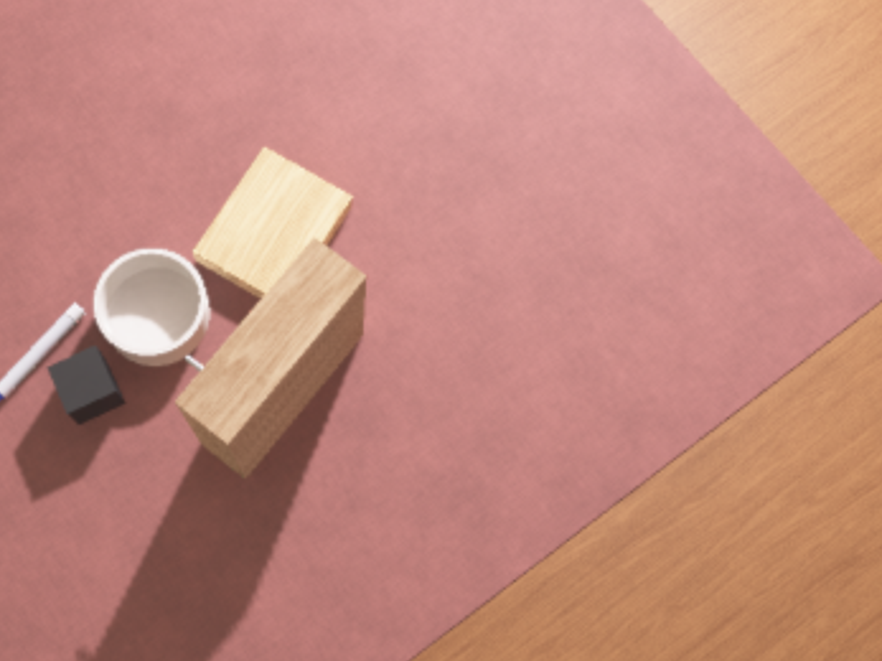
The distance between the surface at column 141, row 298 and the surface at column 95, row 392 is 5 inches.
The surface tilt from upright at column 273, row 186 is 90 deg.
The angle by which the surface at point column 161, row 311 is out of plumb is 90 deg.
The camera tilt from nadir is 18 deg.
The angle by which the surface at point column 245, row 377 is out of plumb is 90 deg.
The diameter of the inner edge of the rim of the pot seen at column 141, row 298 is 4 inches.
